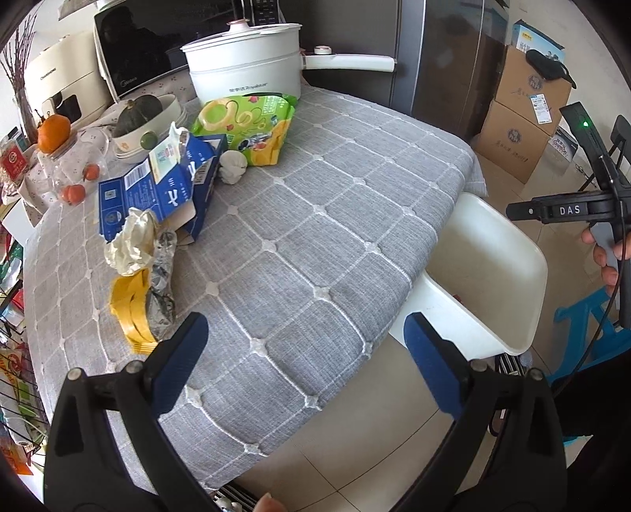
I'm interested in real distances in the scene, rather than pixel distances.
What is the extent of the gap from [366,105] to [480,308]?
0.51 m

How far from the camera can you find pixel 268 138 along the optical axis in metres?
0.32

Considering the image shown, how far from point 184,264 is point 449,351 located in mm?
239

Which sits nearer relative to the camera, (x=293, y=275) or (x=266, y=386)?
(x=266, y=386)

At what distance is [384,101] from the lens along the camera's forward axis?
21.65 inches

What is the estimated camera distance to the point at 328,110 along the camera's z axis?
416 mm

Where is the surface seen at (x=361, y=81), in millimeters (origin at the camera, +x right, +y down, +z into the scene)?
(161, -478, 563)

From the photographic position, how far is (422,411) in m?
0.37

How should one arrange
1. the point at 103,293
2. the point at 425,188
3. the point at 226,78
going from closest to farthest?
the point at 103,293, the point at 425,188, the point at 226,78

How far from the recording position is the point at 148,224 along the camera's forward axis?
0.632 ft

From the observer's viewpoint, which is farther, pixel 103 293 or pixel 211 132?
pixel 211 132

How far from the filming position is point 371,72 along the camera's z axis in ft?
1.69

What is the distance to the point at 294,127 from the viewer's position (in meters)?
0.38

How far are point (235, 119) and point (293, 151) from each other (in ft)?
0.39

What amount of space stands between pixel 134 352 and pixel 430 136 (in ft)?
1.68

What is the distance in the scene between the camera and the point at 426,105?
1.702ft

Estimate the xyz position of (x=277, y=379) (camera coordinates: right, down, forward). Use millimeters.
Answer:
(-22, 102, 168)

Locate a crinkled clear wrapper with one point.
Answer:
(161, 292)
